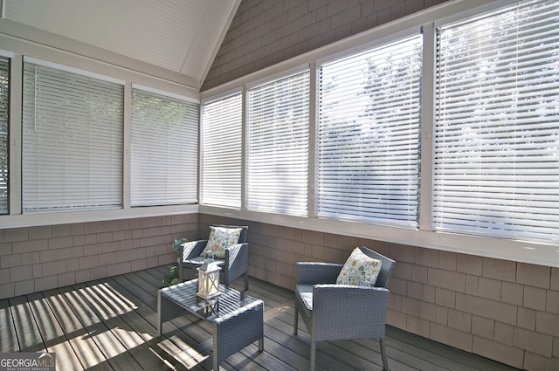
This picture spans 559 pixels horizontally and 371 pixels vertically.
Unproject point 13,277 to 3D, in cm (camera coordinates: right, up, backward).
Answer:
(-327, -113, -329)

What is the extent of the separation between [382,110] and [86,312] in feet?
12.6

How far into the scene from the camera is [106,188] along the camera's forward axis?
4004 millimetres

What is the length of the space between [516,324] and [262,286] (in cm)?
267

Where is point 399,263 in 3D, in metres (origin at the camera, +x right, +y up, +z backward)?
(1.19, -0.77, -2.64)

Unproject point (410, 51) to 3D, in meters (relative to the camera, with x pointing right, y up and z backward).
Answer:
(1.27, 1.30, -2.59)

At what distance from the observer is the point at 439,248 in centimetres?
237

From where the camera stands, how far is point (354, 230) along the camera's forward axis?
2.90 meters

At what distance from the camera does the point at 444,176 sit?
2396 millimetres

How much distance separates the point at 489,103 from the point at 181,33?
429 centimetres

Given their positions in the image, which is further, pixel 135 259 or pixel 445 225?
pixel 135 259

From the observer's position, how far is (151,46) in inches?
164

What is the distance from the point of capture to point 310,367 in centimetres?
200

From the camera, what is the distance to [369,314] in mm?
2053

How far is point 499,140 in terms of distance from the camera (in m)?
2.15

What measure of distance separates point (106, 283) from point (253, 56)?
3.94 m

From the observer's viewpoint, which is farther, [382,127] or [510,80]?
[382,127]

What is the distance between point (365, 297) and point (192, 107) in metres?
4.38

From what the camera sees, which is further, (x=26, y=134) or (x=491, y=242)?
(x=26, y=134)

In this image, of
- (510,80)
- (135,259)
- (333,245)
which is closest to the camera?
(510,80)

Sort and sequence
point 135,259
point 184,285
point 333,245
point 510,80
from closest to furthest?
point 510,80 → point 184,285 → point 333,245 → point 135,259

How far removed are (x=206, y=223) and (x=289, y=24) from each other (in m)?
3.46

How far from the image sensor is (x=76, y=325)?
105 inches
